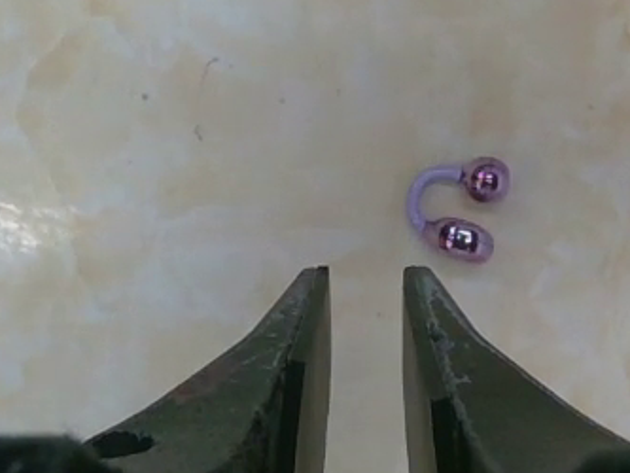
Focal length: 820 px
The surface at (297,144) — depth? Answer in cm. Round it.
~21 centimetres.
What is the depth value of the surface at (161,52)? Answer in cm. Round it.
~20 centimetres.
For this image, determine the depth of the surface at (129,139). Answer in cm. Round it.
~21 centimetres.
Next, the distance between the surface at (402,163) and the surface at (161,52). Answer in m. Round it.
~0.07 metres.
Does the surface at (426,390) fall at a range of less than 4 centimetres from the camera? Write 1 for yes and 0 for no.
0
